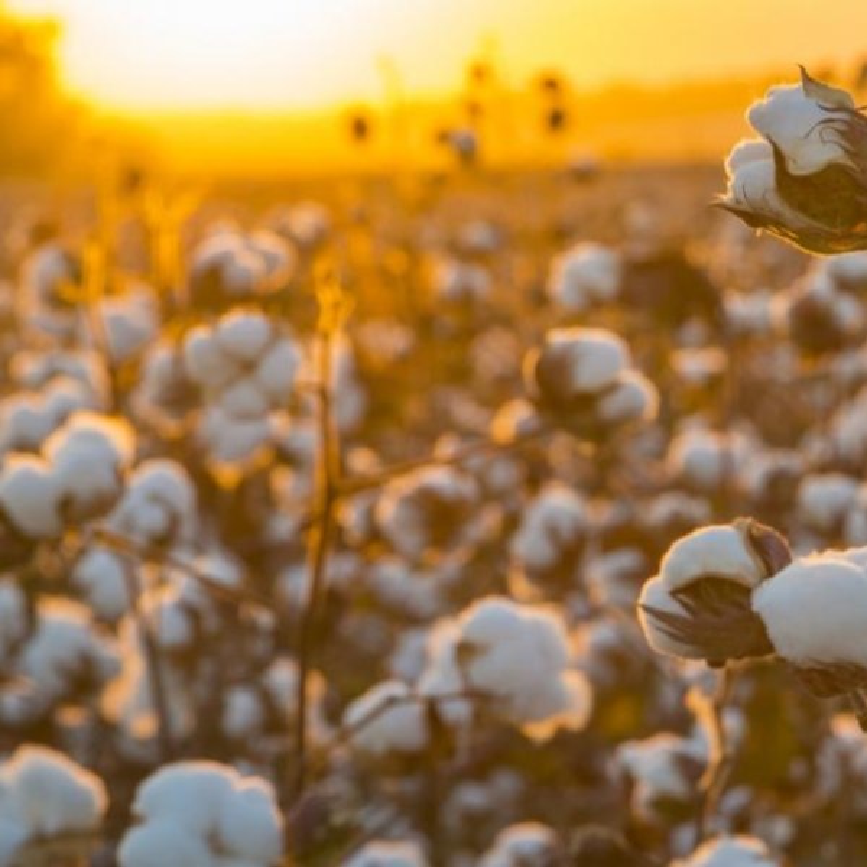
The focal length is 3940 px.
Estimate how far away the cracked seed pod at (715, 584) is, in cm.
141.1
